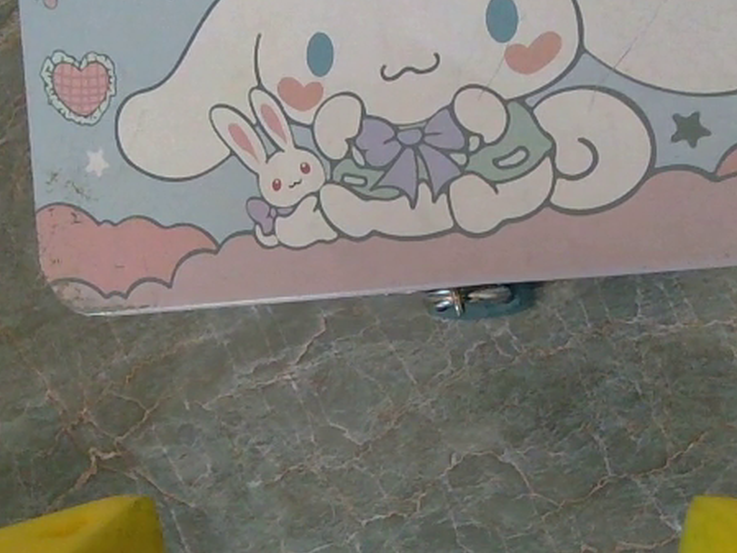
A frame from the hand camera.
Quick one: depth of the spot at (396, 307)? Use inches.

8 inches.

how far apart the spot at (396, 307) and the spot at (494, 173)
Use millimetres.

91 millimetres.

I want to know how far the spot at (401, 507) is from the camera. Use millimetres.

196 millimetres.

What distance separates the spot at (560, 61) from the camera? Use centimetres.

11 centimetres.

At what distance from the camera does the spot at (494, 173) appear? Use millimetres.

111 millimetres.

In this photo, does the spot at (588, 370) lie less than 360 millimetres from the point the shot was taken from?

Yes.

